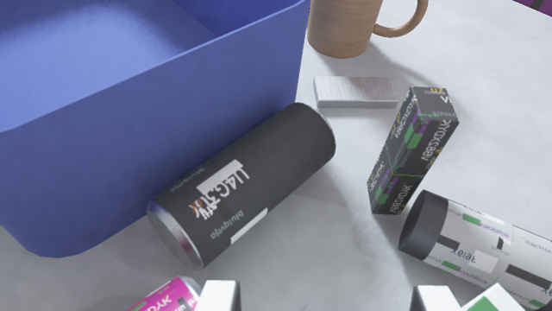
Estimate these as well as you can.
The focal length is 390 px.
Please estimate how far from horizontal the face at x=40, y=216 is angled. approx. 90 degrees
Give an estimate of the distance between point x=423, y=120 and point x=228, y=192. approx. 11.8 centimetres
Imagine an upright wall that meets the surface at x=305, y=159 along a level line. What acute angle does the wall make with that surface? approx. 34 degrees
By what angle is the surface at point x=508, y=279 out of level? approx. 63 degrees
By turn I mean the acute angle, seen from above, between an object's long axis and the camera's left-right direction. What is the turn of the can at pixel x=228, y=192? approx. 46 degrees
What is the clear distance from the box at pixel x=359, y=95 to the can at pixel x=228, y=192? approx. 4.6 centimetres
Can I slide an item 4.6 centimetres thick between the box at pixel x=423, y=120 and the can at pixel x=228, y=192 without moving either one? no
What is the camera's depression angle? approx. 52 degrees
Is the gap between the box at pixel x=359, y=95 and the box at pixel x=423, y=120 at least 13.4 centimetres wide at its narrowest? no
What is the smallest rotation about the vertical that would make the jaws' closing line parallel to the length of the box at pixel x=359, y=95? approx. 6 degrees
